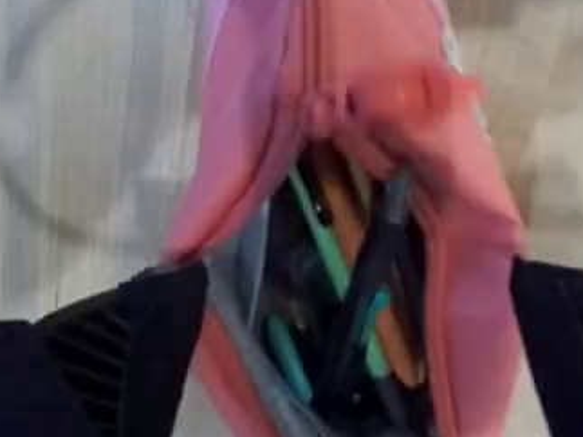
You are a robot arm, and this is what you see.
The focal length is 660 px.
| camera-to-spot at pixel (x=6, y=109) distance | 273 mm. |
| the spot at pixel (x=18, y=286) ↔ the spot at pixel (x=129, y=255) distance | 53 mm. |
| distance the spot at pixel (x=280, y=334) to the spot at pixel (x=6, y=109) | 140 mm. |
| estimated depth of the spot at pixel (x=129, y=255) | 297 mm. |
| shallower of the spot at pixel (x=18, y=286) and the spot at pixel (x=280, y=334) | The spot at pixel (x=280, y=334). |
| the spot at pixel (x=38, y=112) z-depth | 272 mm. |
